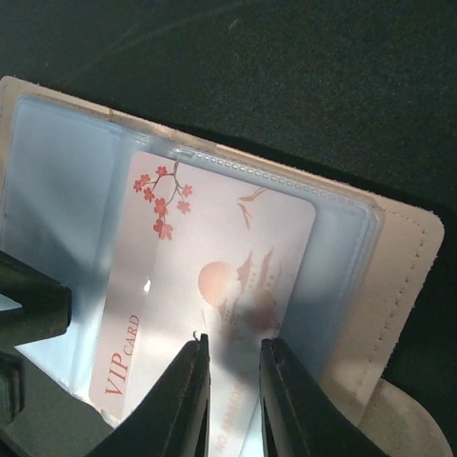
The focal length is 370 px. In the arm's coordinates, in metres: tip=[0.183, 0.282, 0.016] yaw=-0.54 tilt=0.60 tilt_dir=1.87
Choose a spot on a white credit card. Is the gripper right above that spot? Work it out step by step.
White credit card: pixel (209, 286)
Where the gripper would land: (243, 352)
Offset right in the image ≈ -0.010 m
Offset up in the image ≈ 0.017 m
Image right, in the arm's axes = (cos(yaw), sin(yaw)) = (cos(-0.54), sin(-0.54)) = (0.858, -0.514)
Image up, in the arm's axes = (-sin(yaw), cos(yaw)) = (0.514, 0.858)
Move = offset right × image right + offset up × image up = -0.010 × (0.858, -0.514) + 0.017 × (0.514, 0.858) = (0.000, 0.020) m
New position = tip + move = (0.183, 0.282) + (0.000, 0.020) = (0.183, 0.302) m
Length of the move = √(0.000² + 0.020²) = 0.02000 m
Lined up (within 0.02 m)? 0.02000 ≥ 0.02, so no
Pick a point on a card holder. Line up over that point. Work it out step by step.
Card holder: pixel (400, 276)
Where the gripper would land: (243, 352)
Offset right in the image ≈ 0.037 m
Offset up in the image ≈ 0.023 m
Image right, in the arm's axes = (cos(yaw), sin(yaw)) = (cos(-0.54), sin(-0.54)) = (0.858, -0.514)
Image up, in the arm's axes = (-sin(yaw), cos(yaw)) = (0.514, 0.858)
Move = offset right × image right + offset up × image up = 0.037 × (0.858, -0.514) + 0.023 × (0.514, 0.858) = (0.044, 0.001) m
New position = tip + move = (0.183, 0.282) + (0.044, 0.001) = (0.227, 0.283) m
Length of the move = √(0.044² + 0.001²) = 0.044 m
Lined up already (within 0.02 m)? 0.044 ≥ 0.02, so no
